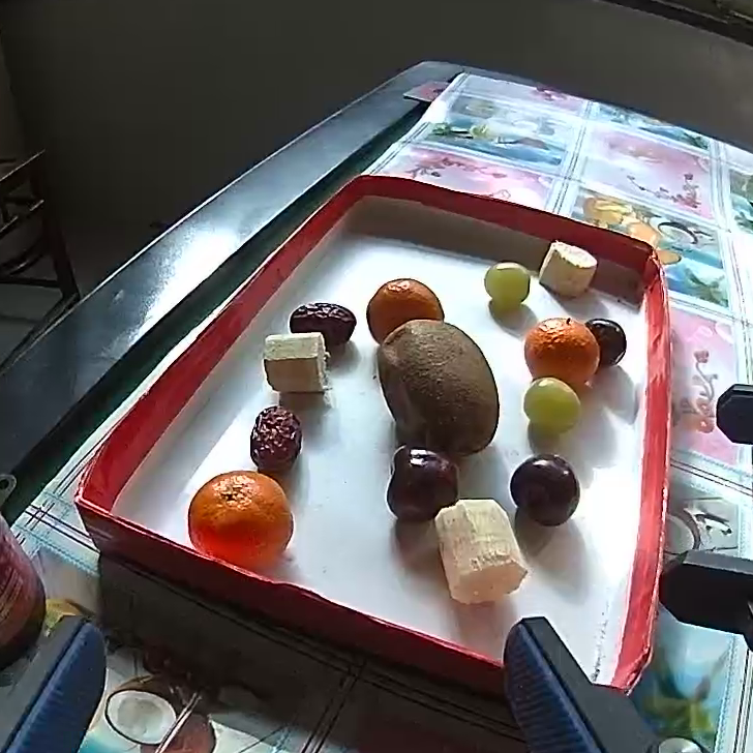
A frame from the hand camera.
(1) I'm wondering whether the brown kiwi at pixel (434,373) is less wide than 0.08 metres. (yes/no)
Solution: yes
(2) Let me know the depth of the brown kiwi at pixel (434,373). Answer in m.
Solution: Its depth is about 0.238 metres.
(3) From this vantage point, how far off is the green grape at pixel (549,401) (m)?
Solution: It's 0.253 metres away.
